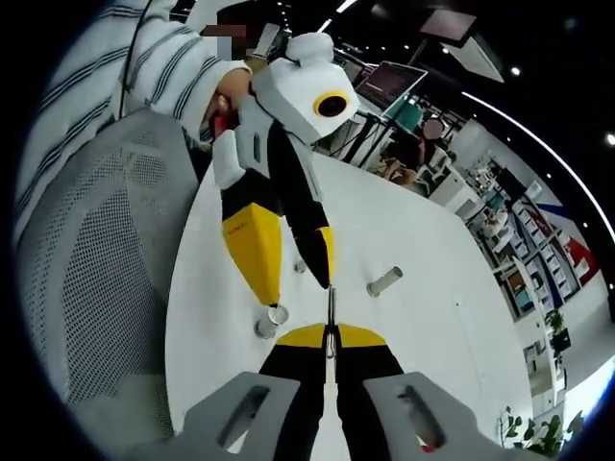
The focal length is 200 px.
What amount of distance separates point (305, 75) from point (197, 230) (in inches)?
9.36

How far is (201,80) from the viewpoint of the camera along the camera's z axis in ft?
0.36

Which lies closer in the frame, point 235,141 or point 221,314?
point 235,141

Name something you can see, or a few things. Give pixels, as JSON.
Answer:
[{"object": "grey mesh chair", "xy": [97, 270]}]

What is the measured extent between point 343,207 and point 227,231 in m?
0.36

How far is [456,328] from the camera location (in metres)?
0.36

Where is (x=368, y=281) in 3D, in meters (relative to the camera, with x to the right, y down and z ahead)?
(0.082, 0.078, 0.334)

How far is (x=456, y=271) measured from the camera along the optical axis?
525 mm

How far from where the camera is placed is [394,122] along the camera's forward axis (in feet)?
5.16

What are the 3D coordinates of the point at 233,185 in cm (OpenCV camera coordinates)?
(-4.6, -2.7, 10.0)

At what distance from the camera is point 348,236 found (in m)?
0.39

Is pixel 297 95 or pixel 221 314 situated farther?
pixel 221 314

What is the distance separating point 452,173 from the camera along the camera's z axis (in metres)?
2.79

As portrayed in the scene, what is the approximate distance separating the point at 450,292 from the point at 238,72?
1.919ft

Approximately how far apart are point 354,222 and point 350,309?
0.20 metres

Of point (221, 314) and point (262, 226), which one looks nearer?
point (262, 226)

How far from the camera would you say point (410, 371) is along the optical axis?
24.7cm

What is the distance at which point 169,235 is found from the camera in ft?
0.78
